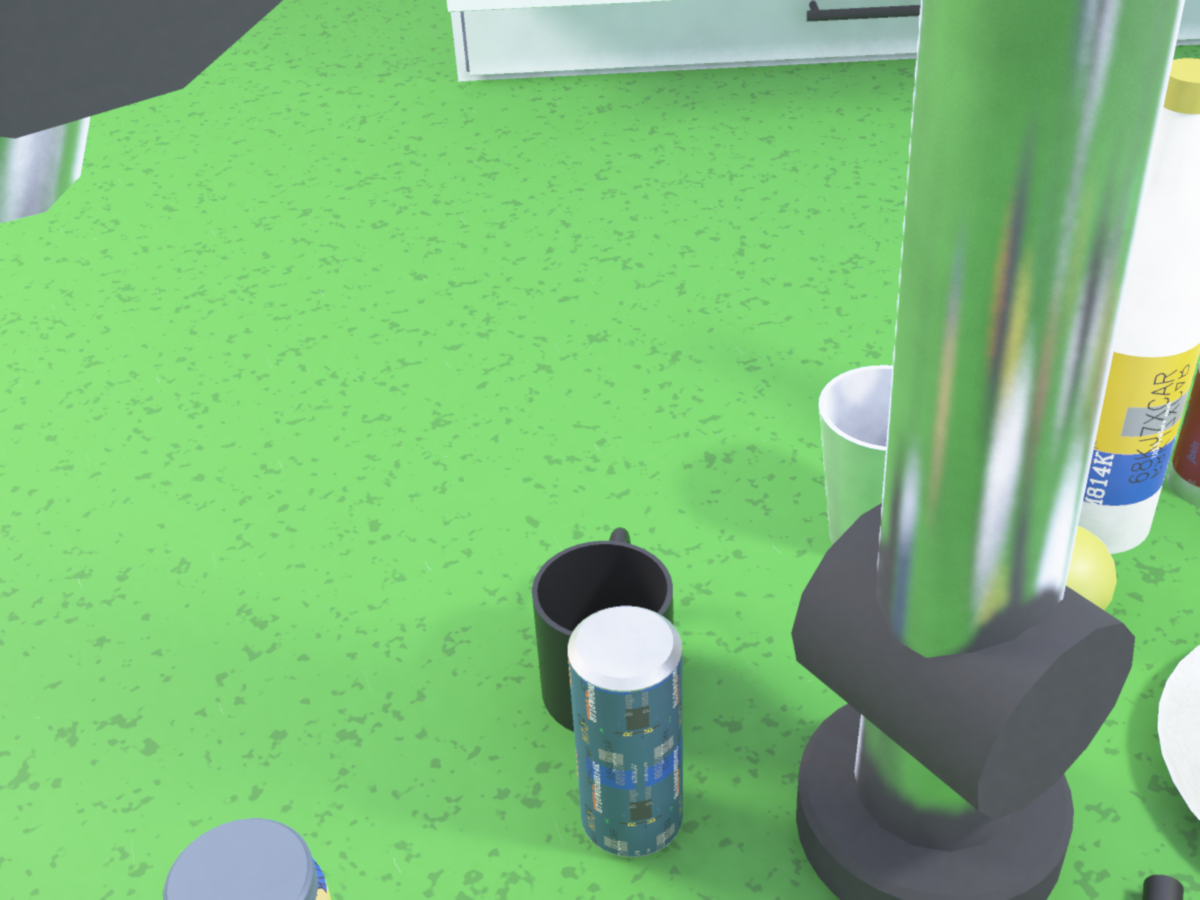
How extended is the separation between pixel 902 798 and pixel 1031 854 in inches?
2.73

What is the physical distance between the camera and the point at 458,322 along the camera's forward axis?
109.9 centimetres

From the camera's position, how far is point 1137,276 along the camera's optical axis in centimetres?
74.8

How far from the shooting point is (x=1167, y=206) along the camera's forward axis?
2.411 ft

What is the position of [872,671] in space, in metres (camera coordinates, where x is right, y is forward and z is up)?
(0.119, 0.605, -0.097)

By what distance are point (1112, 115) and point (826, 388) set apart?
16.66 inches

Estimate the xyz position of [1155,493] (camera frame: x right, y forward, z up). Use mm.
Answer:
(339, 846, -27)

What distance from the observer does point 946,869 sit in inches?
25.69

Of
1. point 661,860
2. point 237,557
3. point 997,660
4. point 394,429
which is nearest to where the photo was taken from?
point 997,660

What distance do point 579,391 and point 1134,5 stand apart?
65.1 centimetres

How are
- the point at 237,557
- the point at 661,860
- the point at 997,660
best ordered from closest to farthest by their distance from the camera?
the point at 997,660
the point at 661,860
the point at 237,557

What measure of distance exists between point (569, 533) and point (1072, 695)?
1.260 feet

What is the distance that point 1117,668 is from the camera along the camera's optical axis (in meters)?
0.608

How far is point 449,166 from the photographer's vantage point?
1.310 m

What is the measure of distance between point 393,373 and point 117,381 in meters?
0.211

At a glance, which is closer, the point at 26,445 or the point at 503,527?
the point at 503,527

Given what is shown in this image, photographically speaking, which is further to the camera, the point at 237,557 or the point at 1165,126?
the point at 237,557

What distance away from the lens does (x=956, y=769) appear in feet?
1.902

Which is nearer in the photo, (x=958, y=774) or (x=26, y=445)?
(x=958, y=774)

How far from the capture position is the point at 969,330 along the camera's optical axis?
0.475m

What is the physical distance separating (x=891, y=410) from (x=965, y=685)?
12.4cm

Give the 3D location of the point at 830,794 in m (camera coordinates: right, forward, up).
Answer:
(0.115, 0.689, -0.171)

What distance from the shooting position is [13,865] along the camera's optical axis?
0.717 m
